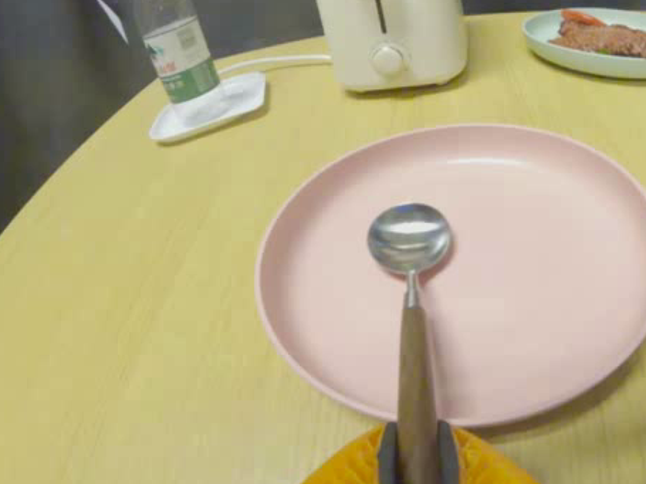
**Question:** What depth does the camera see the spoon seen at [411, 315] at?
**Answer:** 7 inches.

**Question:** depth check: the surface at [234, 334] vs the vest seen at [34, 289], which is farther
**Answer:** Not in frame.

**Question:** At which pixel can you see a pink plate, and how far away, in inches?
**Answer:** [582, 286], 8 inches

